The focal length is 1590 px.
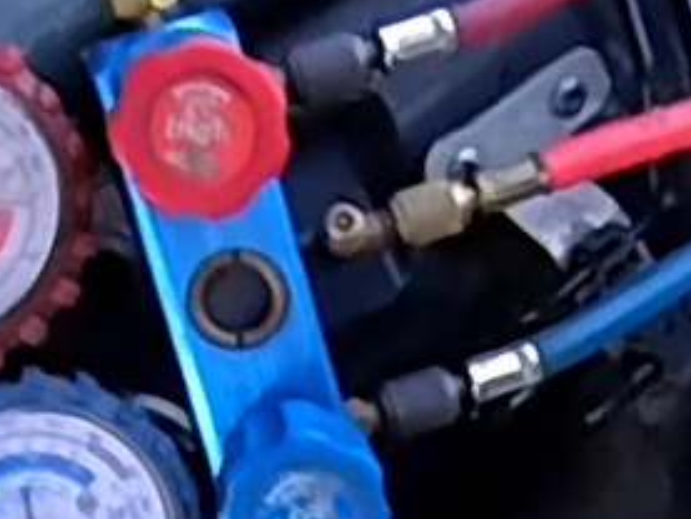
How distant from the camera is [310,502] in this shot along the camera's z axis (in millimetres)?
351

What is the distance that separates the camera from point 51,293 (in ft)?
1.188

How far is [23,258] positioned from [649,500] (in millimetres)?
278

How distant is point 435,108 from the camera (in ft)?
1.499

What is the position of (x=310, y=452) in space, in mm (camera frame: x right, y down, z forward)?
(-8, 42, 349)

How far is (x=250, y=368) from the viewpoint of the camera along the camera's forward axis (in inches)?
14.69

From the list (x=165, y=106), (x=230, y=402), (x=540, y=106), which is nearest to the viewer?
(x=165, y=106)

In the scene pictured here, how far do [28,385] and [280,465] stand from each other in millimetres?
64

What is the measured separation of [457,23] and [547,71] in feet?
0.267

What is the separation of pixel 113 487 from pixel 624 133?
0.154 metres

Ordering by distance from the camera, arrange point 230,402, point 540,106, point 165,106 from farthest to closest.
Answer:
point 540,106, point 230,402, point 165,106

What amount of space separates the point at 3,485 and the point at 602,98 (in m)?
0.210

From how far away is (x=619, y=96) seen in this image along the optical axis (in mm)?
475

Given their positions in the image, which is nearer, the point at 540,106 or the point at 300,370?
the point at 300,370

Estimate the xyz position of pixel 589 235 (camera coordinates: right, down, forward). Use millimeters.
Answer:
(69, -7, 458)

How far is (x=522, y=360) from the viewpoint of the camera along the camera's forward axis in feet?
1.329

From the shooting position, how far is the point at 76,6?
1.386 ft

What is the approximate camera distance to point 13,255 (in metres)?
0.366

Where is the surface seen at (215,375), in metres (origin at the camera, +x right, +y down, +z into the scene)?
(-0.030, 0.027, 0.372)

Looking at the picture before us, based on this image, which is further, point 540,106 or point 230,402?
point 540,106

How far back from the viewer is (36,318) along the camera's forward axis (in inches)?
14.23

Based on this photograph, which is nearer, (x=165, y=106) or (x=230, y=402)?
(x=165, y=106)

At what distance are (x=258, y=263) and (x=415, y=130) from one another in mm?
101
